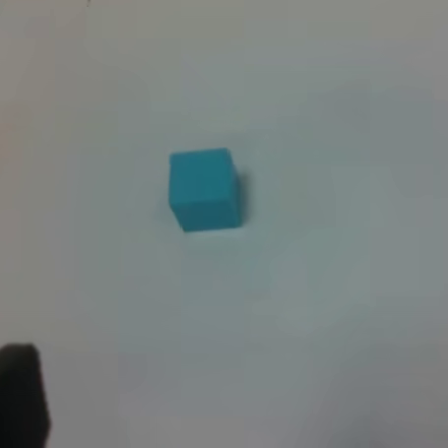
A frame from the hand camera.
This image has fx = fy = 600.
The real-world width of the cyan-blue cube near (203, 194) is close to 0.05 m.
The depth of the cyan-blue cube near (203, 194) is 0.37 m.
